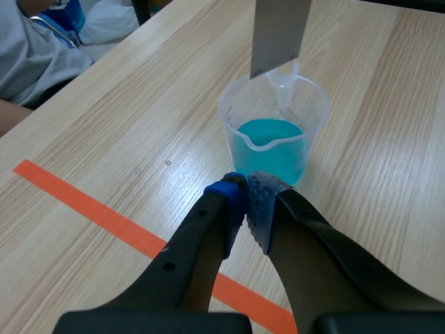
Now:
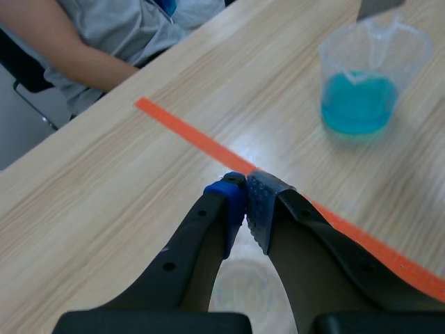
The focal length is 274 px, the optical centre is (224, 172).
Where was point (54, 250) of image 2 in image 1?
out of view
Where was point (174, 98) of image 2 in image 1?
[67, 157]
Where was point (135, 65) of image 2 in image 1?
[25, 104]
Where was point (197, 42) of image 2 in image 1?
[93, 81]
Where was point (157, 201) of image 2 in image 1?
[46, 308]
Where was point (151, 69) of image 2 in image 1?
[37, 120]
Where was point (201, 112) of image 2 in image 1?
[100, 174]
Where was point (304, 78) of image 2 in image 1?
[214, 123]
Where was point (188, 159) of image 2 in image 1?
[86, 241]
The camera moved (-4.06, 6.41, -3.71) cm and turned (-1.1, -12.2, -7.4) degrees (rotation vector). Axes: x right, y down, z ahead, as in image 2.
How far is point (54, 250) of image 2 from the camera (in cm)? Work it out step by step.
Same point in image 1: out of view, so can't triangulate
Depth ≈ 29.0 cm
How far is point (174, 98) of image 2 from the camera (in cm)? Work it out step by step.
Same point in image 1: (67, 157)
Lens distortion: small
Corrected for the turn = (67, 157) rotated by (1.1, 12.2, 7.4) degrees = (140, 138)
Shift in y = 138 - 98 = 40 px
Pixels from centre = 138 - 172 = -34 px
Depth = (focal length * move down - pixels from centre * move ahead) / shift = (274 * 6.41 - (-34) * (-3.71)) / 40 = (1756.34 - 126.14) / 40 = 1630.2 / 40 = 40.8 cm
